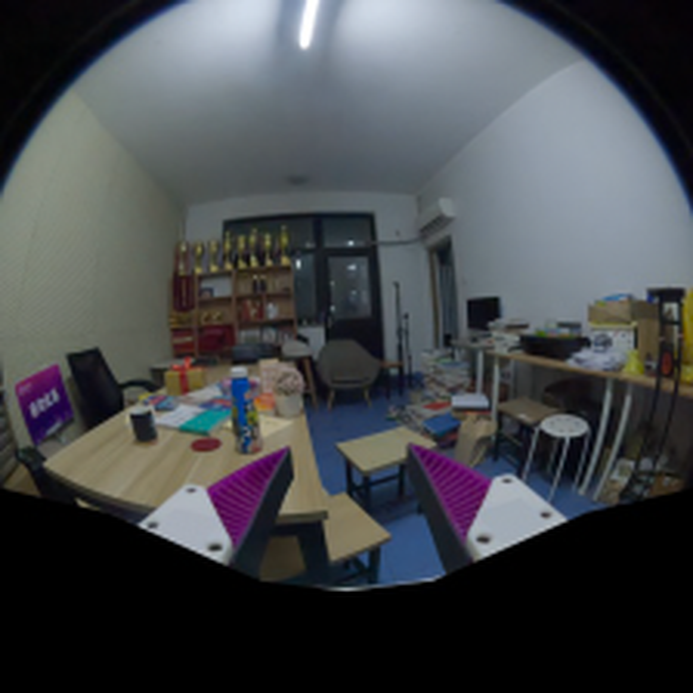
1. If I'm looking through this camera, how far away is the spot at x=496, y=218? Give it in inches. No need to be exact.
Maybe 85 in.
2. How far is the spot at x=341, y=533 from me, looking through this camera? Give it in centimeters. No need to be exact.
The camera is 73 cm from the spot at x=341, y=533.
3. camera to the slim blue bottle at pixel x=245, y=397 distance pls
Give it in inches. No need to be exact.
Roughly 24 in from the viewpoint.
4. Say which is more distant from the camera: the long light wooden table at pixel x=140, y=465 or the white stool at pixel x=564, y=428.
Looks like the white stool.
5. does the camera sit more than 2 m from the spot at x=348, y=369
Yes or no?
Yes
